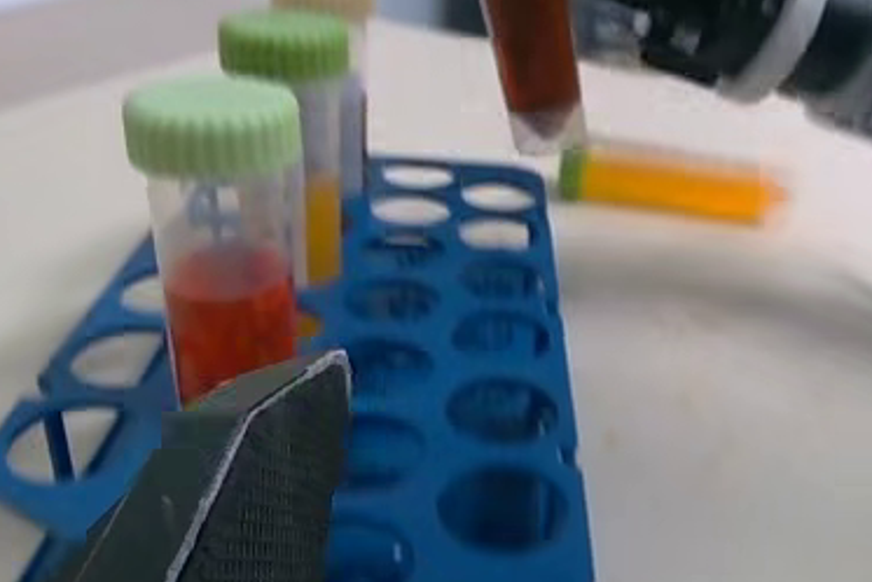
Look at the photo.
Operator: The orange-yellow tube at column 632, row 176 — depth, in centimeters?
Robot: 45.8 centimeters.
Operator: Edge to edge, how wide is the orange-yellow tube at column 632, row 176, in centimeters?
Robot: 2.9 centimeters.
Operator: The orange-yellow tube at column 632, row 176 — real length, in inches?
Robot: 4.3 inches.
